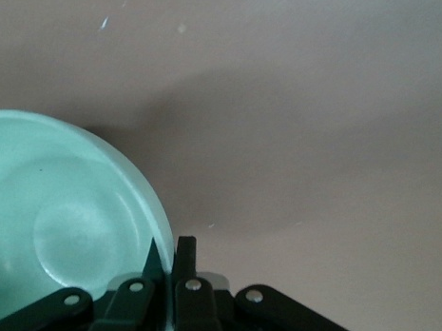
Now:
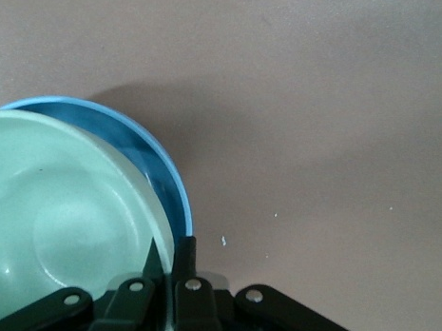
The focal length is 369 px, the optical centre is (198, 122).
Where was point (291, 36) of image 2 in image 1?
[222, 92]
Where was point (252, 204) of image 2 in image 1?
[192, 217]
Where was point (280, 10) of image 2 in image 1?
[214, 72]
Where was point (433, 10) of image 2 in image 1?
[331, 76]
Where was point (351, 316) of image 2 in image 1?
hidden
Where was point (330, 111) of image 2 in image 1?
[252, 149]
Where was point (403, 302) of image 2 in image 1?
[309, 293]
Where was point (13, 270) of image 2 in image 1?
[7, 267]
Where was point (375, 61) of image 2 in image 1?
[287, 112]
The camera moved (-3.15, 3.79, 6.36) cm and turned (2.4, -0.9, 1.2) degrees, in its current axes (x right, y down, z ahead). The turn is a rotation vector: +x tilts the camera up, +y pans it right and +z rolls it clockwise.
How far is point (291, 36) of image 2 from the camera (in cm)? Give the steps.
Match in image 1: (222, 92)
Lens distortion: small
Corrected for the turn = (222, 92) rotated by (-2.4, 0.9, -1.2) degrees = (227, 107)
Disparity in y = 107 − 36 = 71 px
Pixels from centre = 107 − 122 = -15 px
Depth = (focal length × move down − pixels from centre × move ahead) ÷ disparity = (369 × 3.79 − (-15) × 6.36) ÷ 71 = (1398.51 − (-95.4)) ÷ 71 = 1493.91 ÷ 71 = 21.0 cm
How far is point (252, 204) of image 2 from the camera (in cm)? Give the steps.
Match in image 1: (192, 217)
Lens distortion: small
Corrected for the turn = (192, 217) rotated by (-2.4, 0.9, -1.2) degrees = (200, 234)
Disparity in x = 200 − 252 = -52 px
Pixels from centre = 200 − 198 = 2 px
Depth = (focal length × move right − pixels from centre × move ahead) ÷ disparity = (369 × (-3.15) − 2 × 6.36) ÷ (-52) = (-1162.35 − 12.72) ÷ (-52) = -1175.07 ÷ (-52) = 22.6 cm
